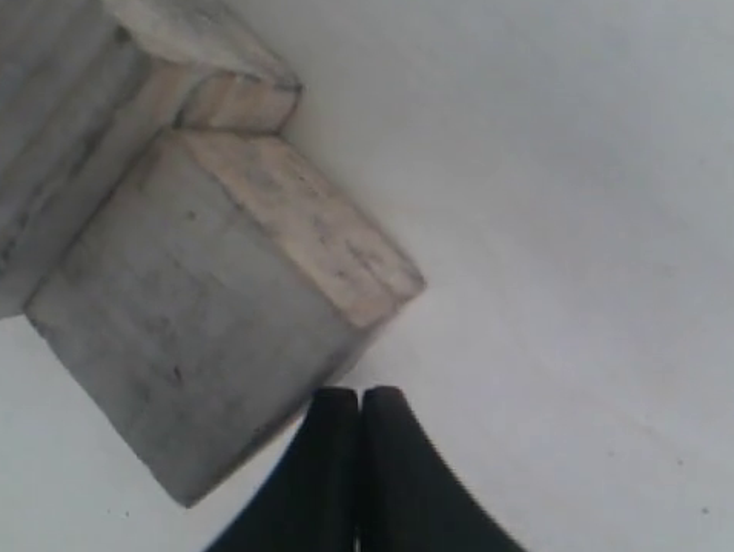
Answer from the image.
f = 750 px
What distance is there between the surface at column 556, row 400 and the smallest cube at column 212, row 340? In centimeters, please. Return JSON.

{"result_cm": 6.2}

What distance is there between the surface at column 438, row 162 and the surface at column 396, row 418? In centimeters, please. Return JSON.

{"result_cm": 5.0}

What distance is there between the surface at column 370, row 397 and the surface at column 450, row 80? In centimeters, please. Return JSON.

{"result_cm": 5.7}

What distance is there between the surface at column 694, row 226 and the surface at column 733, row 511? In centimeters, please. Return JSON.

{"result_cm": 4.6}

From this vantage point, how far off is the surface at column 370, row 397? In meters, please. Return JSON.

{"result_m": 0.113}

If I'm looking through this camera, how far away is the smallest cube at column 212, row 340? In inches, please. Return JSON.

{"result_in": 4.0}

